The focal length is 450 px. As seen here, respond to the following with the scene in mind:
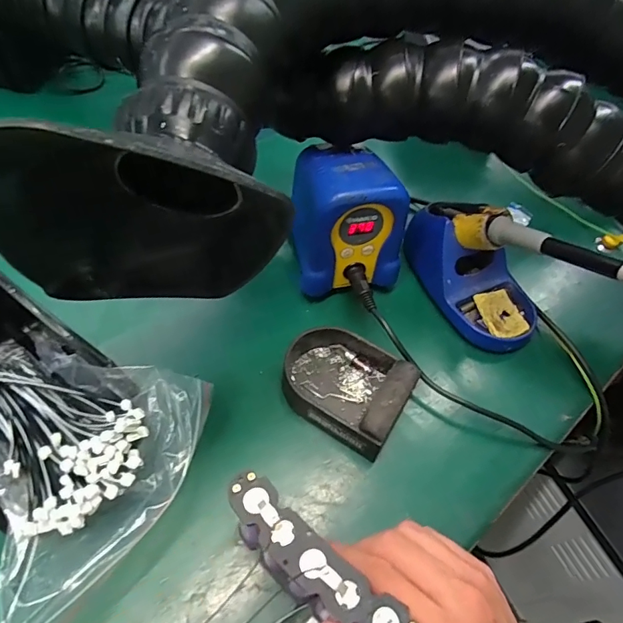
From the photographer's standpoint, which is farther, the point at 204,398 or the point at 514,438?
the point at 514,438

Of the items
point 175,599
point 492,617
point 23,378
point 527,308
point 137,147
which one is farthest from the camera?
point 527,308

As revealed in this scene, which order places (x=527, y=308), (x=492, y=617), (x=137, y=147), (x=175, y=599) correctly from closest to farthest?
(x=137, y=147) → (x=492, y=617) → (x=175, y=599) → (x=527, y=308)

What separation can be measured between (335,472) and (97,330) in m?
0.229

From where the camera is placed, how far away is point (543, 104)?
1.110 ft

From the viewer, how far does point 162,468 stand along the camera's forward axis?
277mm

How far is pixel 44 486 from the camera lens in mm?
260

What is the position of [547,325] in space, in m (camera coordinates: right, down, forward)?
(0.221, 0.013, 0.423)

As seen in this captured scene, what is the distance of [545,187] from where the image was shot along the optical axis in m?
0.383

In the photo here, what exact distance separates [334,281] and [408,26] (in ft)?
0.694

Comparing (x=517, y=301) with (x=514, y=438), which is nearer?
(x=514, y=438)

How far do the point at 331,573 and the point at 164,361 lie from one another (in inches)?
8.61

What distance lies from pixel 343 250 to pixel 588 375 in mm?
241

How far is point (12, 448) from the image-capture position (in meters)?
0.277

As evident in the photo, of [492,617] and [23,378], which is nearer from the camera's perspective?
[492,617]

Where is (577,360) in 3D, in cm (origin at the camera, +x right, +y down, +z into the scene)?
(23.6, 4.4, 40.1)

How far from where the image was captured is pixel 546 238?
34.2 centimetres

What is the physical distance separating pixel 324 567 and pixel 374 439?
0.339ft

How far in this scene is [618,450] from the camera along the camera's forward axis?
66.5 cm

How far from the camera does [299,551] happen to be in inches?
9.32

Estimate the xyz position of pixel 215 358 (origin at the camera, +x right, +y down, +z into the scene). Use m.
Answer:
(-0.082, 0.040, 0.386)

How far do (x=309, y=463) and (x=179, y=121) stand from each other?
246mm

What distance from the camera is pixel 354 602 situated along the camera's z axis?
0.226 metres
